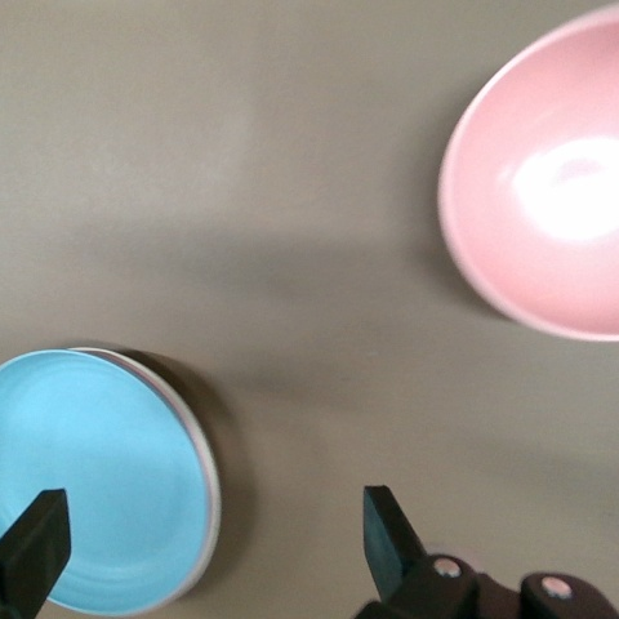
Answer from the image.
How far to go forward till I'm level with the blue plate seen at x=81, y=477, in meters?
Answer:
around 0.204 m
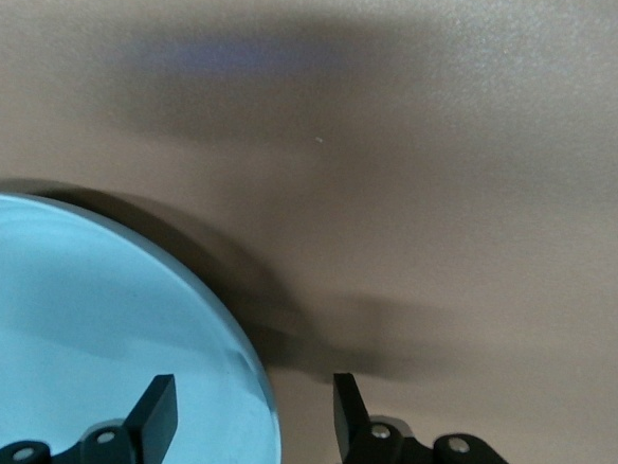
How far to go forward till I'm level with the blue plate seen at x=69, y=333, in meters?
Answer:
around 0.023 m
